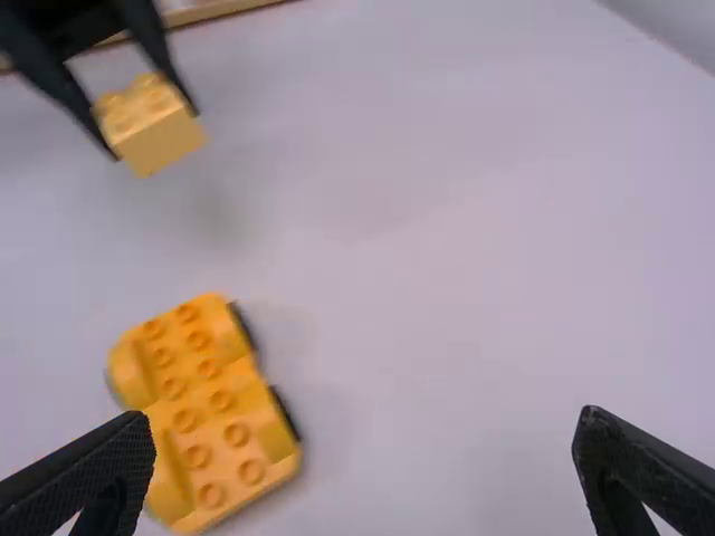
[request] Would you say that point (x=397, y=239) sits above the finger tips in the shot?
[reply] yes
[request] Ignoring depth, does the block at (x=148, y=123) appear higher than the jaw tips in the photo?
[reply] yes
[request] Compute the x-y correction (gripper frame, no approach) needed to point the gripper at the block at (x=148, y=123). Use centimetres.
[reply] left 8.2, up 5.2
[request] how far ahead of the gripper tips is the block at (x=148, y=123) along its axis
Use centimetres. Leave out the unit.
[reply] 10.5
